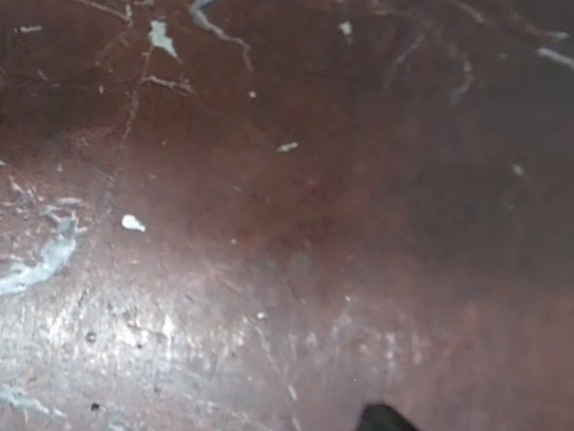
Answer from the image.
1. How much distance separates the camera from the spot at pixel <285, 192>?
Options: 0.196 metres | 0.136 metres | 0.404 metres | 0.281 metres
0.136 metres
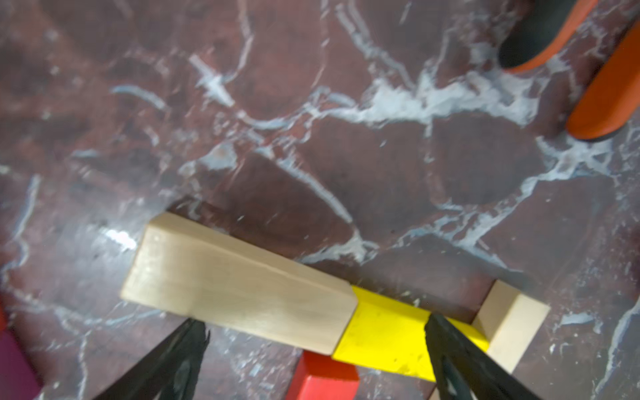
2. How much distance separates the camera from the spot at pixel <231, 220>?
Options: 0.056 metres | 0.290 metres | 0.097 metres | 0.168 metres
0.097 metres
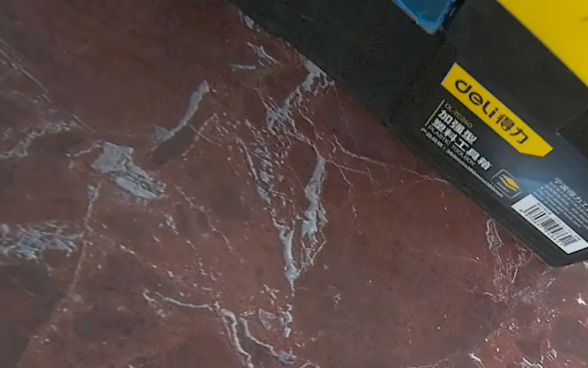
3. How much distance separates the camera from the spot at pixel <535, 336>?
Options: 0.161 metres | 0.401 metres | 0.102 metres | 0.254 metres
0.254 metres
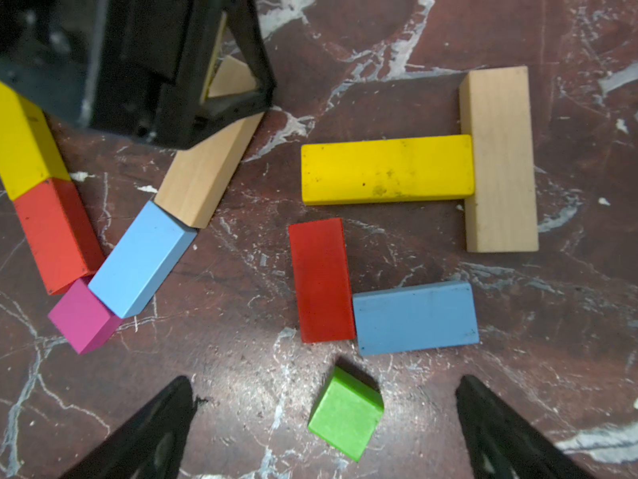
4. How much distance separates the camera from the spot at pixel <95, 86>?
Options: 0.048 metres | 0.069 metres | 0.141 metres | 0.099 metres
0.069 metres
